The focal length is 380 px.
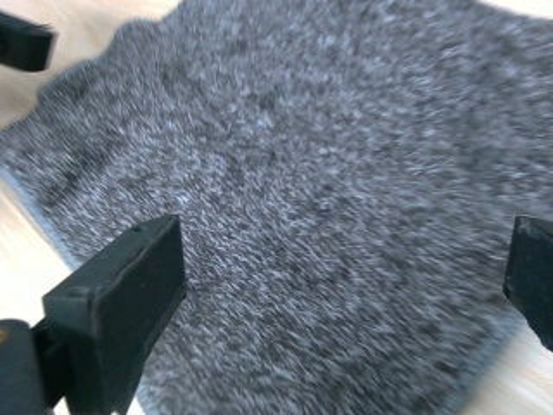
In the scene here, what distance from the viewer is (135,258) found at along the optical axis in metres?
0.076

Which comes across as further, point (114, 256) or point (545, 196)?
point (545, 196)

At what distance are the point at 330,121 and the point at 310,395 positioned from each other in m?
0.121

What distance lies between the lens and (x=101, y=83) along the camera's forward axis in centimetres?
24.2

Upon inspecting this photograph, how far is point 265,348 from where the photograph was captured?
13.7 cm

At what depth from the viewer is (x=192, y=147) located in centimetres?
19.5

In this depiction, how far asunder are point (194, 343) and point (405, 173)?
110 mm

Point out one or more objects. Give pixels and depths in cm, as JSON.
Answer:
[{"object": "cloth", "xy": [332, 173], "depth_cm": 16.7}]

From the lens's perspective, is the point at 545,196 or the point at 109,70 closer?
the point at 545,196

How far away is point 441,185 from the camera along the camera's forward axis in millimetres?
151

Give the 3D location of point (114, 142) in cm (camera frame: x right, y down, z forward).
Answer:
(-8.6, -3.5, 20.9)

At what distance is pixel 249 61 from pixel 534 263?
185 mm

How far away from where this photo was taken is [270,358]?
0.441 ft

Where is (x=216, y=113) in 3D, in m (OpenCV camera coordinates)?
(-0.031, -0.050, 0.204)

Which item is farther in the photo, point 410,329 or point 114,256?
point 410,329

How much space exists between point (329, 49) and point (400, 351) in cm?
16.3

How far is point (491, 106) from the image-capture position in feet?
0.538

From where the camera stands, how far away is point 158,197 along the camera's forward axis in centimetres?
18.4
